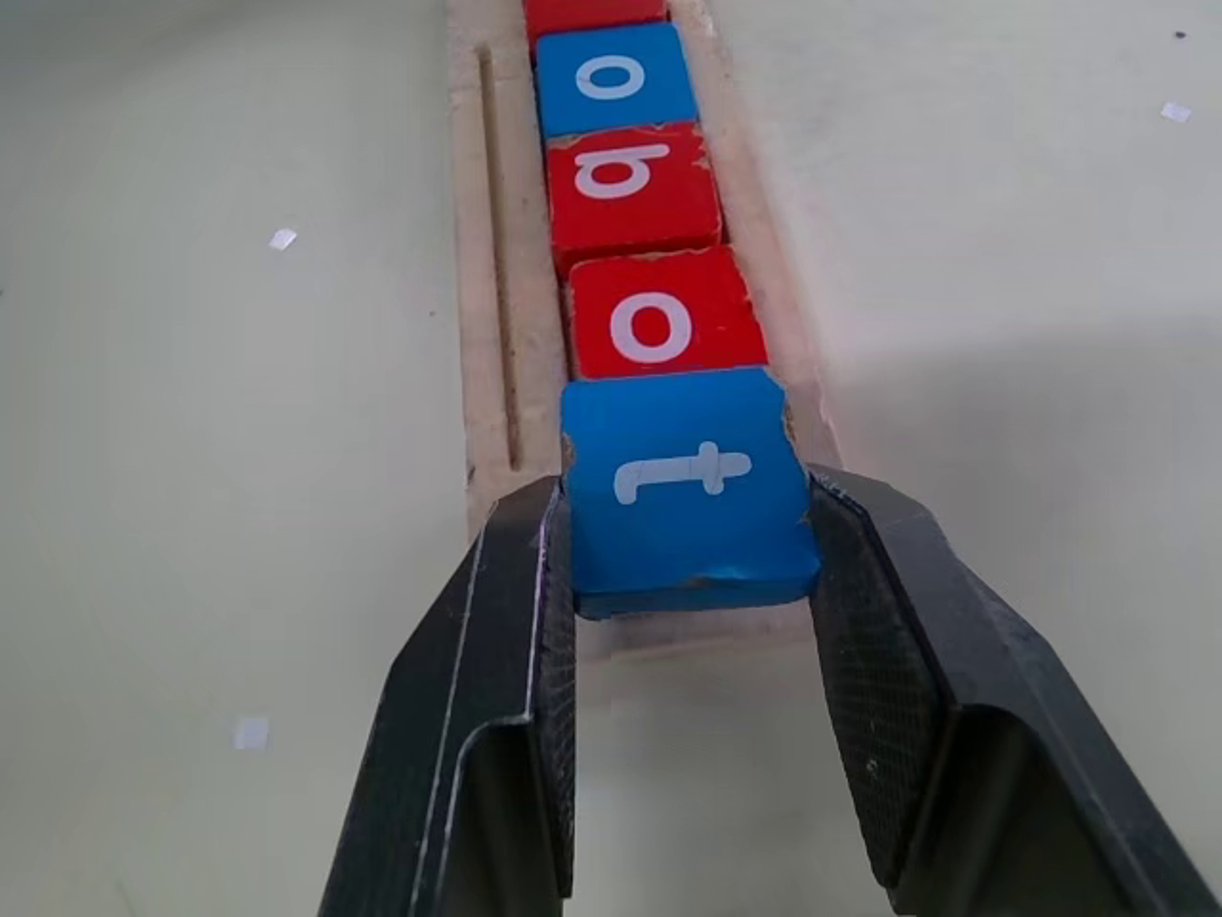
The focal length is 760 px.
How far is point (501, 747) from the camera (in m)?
0.059
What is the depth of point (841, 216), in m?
0.148
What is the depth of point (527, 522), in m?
0.083
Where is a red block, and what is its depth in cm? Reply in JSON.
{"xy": [646, 314], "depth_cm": 12.4}
